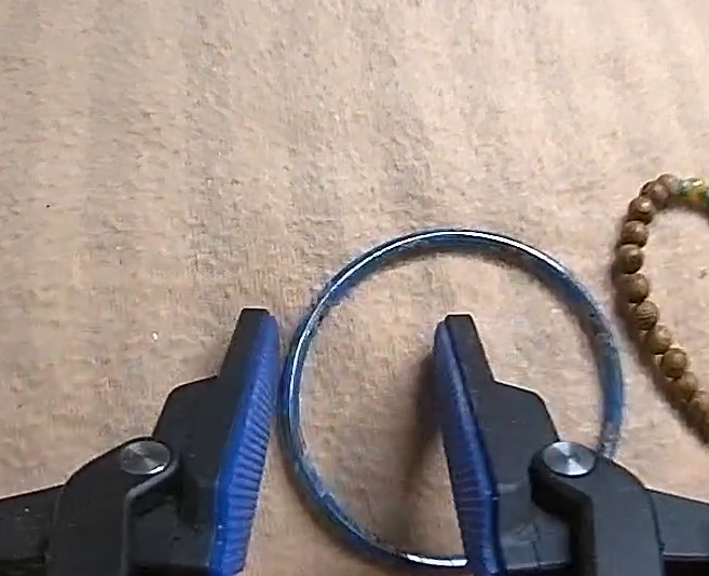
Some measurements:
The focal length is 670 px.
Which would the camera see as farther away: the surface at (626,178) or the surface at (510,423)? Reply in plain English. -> I'd go with the surface at (626,178).
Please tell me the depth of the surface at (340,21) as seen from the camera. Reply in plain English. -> Somewhere near 148 mm.
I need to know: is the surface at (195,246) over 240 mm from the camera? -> No.
